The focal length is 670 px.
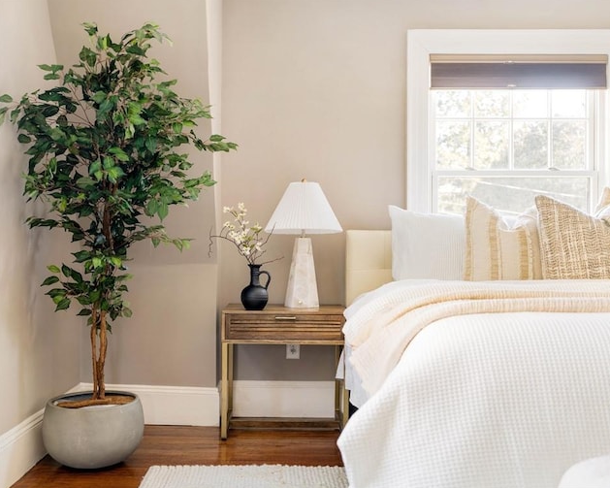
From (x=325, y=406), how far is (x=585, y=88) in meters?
2.36

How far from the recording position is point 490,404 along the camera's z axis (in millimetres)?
1699

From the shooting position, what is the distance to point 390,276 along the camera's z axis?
3656 mm

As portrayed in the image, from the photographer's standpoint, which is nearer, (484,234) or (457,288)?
(457,288)

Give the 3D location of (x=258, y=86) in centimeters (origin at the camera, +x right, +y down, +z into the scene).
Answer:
(-27, -90, 380)

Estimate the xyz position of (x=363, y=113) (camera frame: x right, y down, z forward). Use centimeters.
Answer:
(33, -75, 382)

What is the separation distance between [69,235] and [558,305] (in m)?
2.42

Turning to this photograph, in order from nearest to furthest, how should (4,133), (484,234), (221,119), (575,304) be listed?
(575,304) < (4,133) < (484,234) < (221,119)

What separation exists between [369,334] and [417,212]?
1.35 metres

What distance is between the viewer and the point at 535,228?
3.18 meters

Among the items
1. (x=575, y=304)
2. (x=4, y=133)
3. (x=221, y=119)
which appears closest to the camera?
(x=575, y=304)

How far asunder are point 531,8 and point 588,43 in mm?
378

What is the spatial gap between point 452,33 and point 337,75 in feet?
2.29

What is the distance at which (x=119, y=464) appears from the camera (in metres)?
2.88

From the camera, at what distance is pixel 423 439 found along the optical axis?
1707 millimetres

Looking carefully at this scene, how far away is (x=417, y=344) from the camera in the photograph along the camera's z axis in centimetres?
194

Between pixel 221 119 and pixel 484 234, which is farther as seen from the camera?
pixel 221 119

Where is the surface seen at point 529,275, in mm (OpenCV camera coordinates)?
(1041, 144, 3078)

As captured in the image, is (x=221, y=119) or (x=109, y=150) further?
(x=221, y=119)

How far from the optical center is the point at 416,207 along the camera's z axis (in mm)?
3805

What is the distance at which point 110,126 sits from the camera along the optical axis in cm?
280

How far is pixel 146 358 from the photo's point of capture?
3.61 meters

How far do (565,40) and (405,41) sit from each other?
36.0 inches
